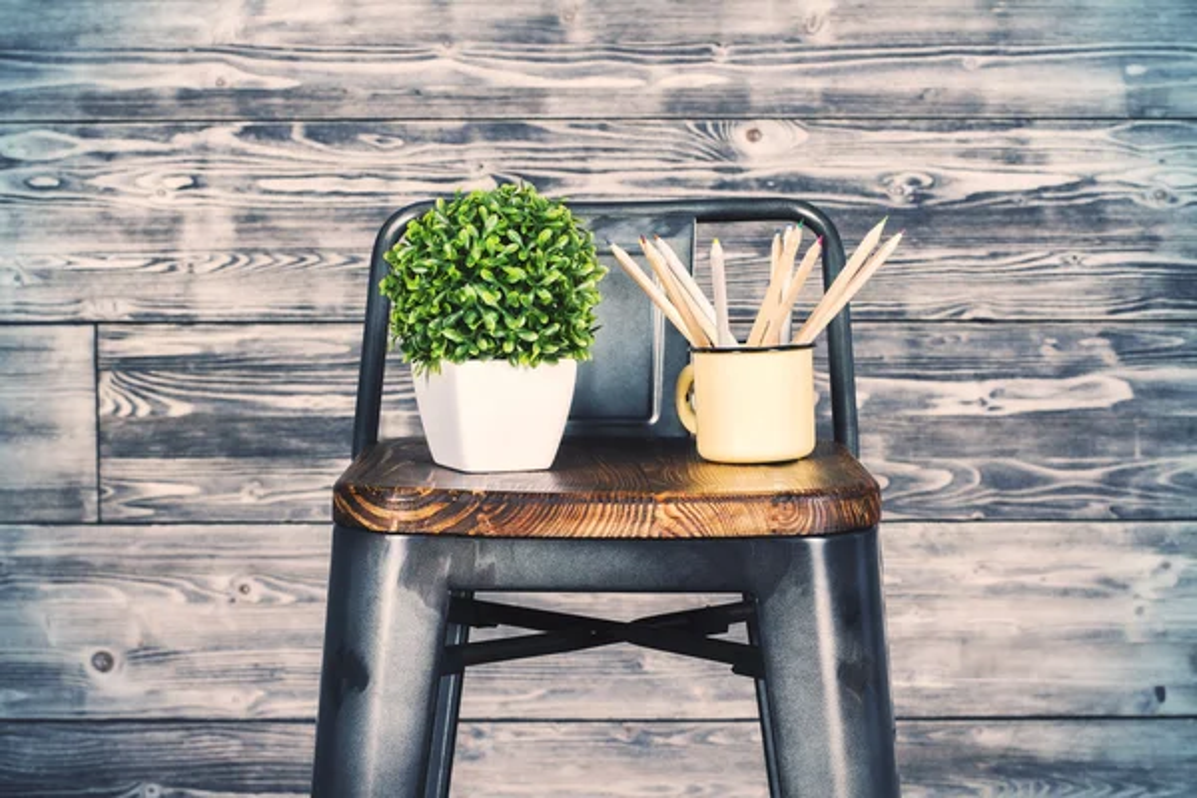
Q: Sanity check: how long is the wooden stool seat seen at x=609, y=493 really?
A: 31.2 centimetres
Q: how wide is the white ceramic pot, more than 17 centimetres?
A: No
Q: How wide does the hand have to open to take the wooden pencil seen at x=846, y=274?
A: 0.7 centimetres
Q: Give me the width of the yellow enamel mug, please.
A: 8.5 centimetres
Q: Please compute the straight-line distance between the wooden pencil seen at x=846, y=274 and the yellow enamel mug seen at x=749, y=403.
A: 10.3 centimetres
